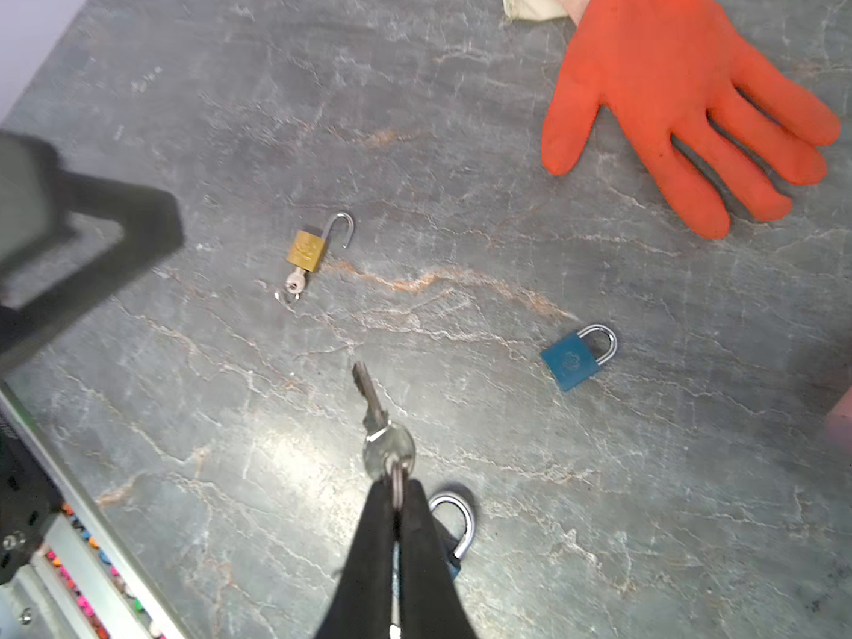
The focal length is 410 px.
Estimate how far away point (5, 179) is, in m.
0.062
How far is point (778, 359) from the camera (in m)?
0.219
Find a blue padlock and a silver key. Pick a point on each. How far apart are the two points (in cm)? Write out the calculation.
Blue padlock: at (569, 357), depth ≈ 23.6 cm
Silver key: at (388, 447), depth ≈ 9.5 cm
Difference across the image ≈ 10.4 cm
Depth difference = 23.6 − 9.5 = 14.1 cm
Total distance = √(difference across the image² + depth difference²) = √(10.4² + 14.1²) = 17.5 cm
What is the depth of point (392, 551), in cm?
7.2
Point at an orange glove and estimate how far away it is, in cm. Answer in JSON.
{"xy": [657, 58], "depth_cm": 25.0}
